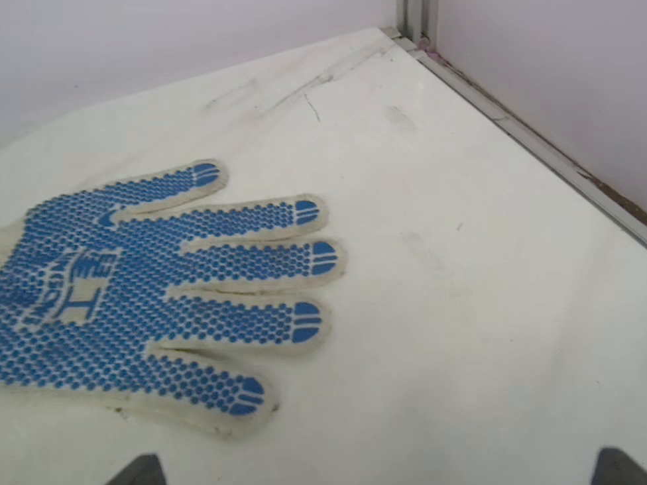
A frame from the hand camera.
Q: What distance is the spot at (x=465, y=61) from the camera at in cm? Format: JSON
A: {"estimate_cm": 38.9}
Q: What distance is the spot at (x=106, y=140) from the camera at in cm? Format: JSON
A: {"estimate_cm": 33.6}
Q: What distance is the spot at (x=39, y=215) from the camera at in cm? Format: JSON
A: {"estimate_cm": 27.6}
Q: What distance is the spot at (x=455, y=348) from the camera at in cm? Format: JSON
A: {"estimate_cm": 20.3}
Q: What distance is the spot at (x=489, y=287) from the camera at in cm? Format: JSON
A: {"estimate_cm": 22.2}
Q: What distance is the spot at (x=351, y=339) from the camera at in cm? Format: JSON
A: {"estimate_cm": 21.2}
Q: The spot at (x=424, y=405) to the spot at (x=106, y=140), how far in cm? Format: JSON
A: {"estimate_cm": 27.9}
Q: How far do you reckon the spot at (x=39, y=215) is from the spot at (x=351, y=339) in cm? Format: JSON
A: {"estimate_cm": 19.5}
